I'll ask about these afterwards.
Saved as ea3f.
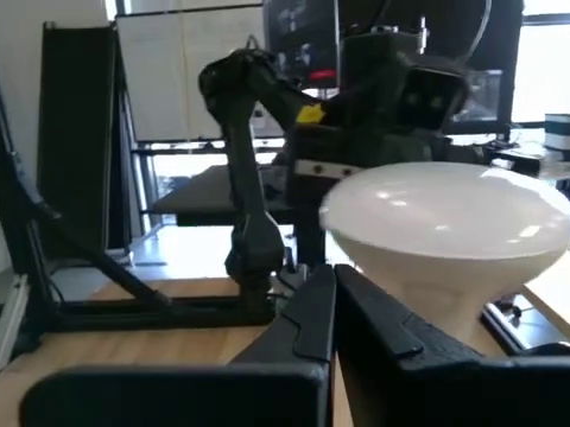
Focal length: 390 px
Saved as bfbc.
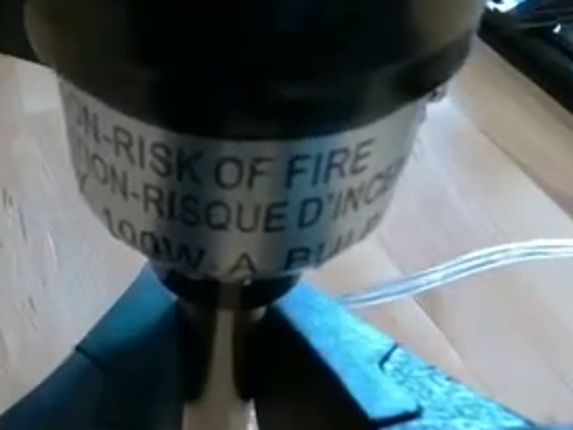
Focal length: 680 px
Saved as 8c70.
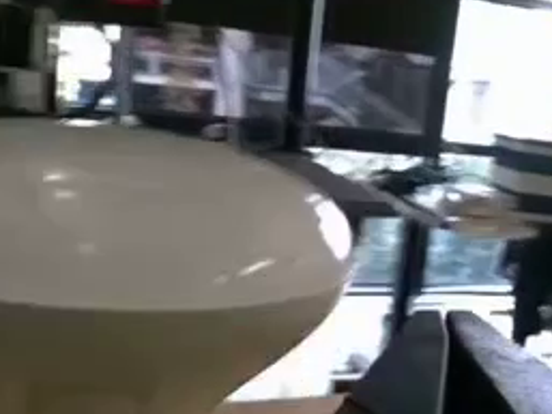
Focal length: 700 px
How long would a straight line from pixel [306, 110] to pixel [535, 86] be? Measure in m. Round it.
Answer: 2.6 m
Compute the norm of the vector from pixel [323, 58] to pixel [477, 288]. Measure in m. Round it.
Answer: 1.3 m
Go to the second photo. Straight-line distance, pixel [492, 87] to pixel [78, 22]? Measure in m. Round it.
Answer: 0.3 m
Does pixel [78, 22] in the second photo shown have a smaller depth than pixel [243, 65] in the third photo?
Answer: yes
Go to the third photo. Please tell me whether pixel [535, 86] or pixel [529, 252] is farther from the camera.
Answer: pixel [535, 86]
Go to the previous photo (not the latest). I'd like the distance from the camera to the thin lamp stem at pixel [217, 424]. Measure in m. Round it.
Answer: 0.1 m
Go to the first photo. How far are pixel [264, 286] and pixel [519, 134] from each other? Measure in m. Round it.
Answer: 3.1 m
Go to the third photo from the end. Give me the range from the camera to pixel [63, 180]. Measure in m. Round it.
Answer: 2.7 m
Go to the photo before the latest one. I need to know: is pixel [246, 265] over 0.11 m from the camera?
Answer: no
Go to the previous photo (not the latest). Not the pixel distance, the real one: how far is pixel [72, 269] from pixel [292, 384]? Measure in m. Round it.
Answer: 0.2 m
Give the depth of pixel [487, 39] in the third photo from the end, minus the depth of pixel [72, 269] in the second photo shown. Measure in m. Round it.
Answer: 2.6 m
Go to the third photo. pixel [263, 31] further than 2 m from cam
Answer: yes
